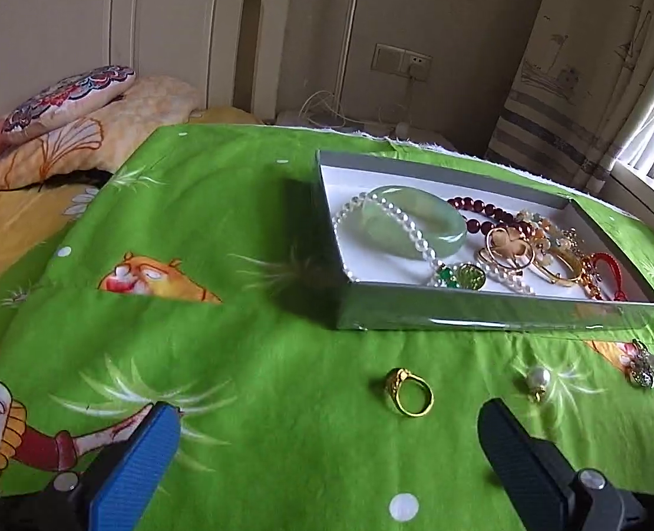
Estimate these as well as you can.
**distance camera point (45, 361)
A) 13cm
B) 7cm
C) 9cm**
A

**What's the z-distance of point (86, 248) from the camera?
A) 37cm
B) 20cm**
B

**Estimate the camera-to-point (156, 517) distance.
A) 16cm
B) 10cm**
B

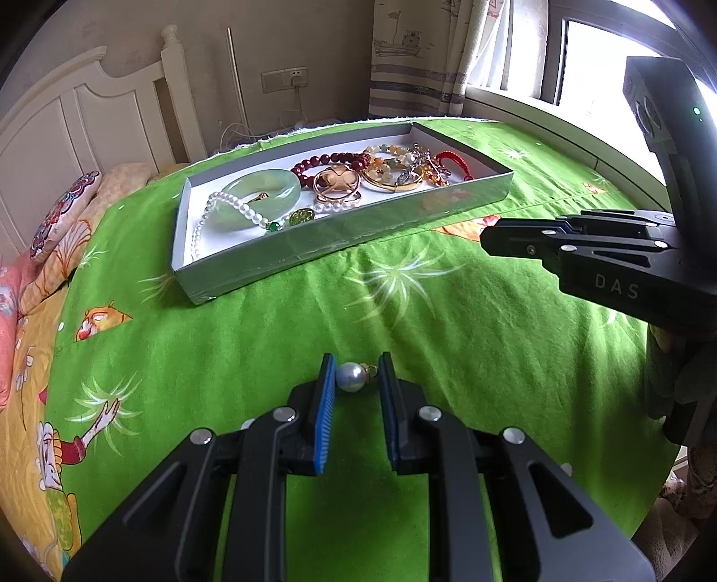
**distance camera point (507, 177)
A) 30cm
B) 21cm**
B

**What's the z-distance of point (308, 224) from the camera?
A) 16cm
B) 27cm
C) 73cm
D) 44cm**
A

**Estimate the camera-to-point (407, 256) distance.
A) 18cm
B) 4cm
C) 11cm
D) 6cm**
A

